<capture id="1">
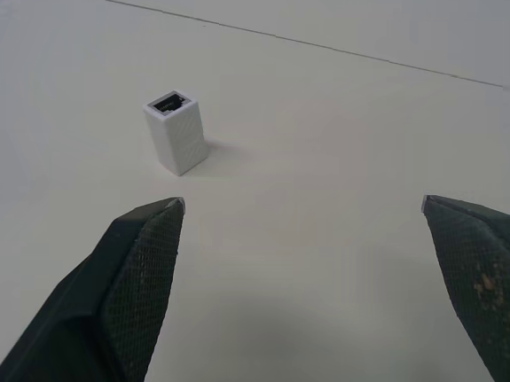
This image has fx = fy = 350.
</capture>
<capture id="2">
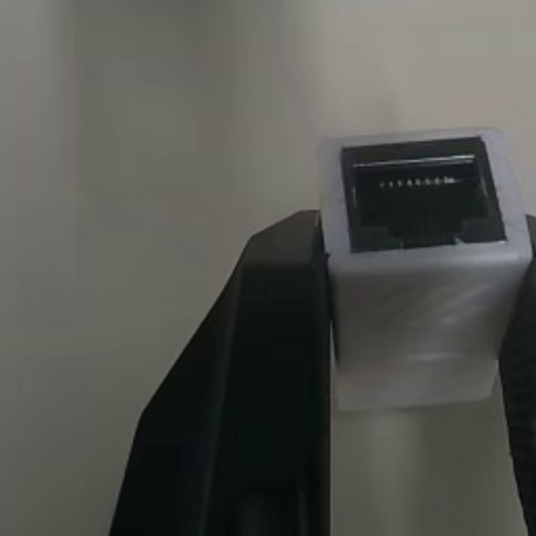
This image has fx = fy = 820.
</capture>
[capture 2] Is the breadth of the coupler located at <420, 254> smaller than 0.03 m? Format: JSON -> {"result": true}
